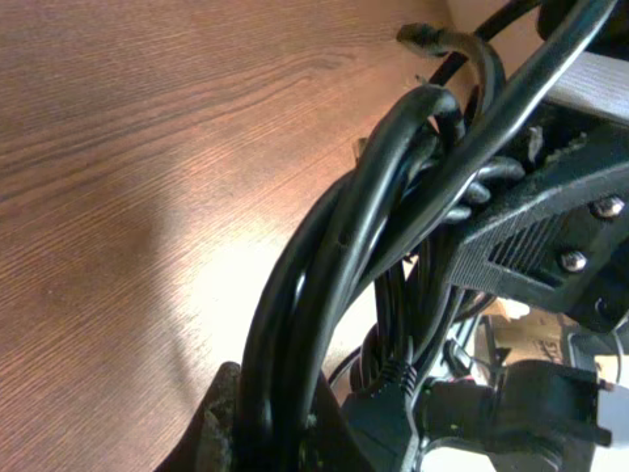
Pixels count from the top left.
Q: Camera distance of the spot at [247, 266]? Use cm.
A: 32.6 centimeters or so.
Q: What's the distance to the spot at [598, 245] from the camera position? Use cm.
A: About 15.1 centimeters from the camera.
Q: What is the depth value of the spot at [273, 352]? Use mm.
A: It's 72 millimeters away.
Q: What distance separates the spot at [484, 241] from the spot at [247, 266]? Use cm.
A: I get 22.6 centimeters.
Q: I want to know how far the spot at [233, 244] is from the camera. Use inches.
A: 12.6 inches or so.
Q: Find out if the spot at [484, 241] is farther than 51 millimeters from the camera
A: yes
